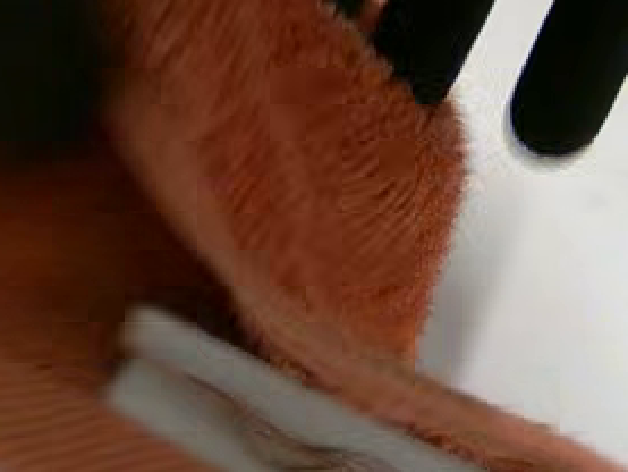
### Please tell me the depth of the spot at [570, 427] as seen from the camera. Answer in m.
0.179m

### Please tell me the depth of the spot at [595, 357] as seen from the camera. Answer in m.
0.200m

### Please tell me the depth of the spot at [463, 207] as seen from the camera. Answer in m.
0.222m

